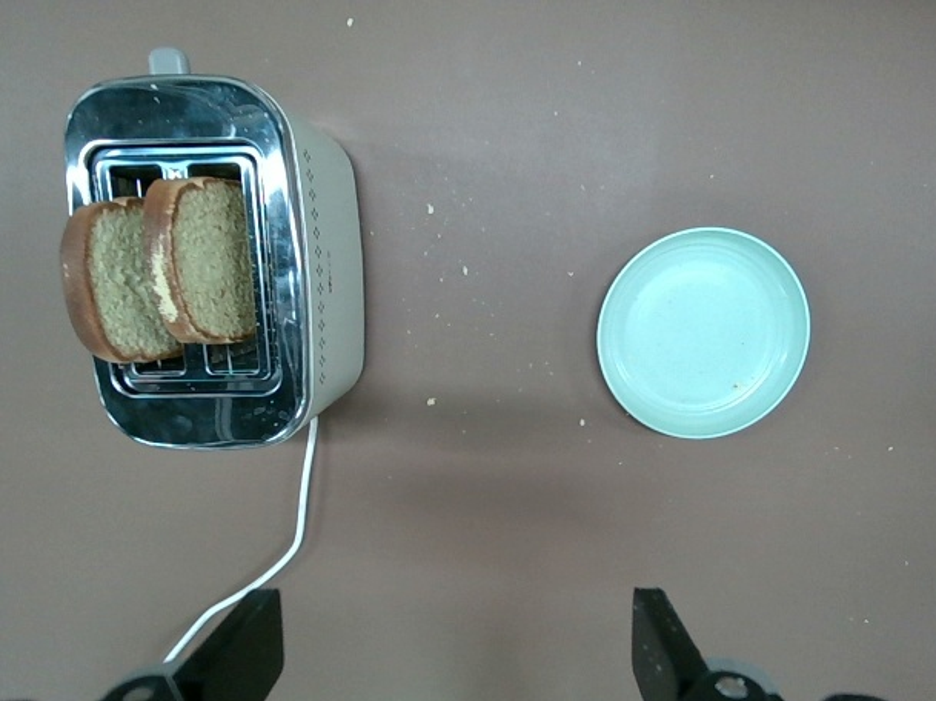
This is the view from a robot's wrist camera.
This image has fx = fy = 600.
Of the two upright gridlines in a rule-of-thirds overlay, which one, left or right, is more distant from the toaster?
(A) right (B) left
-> A
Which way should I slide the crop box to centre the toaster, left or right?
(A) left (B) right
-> A
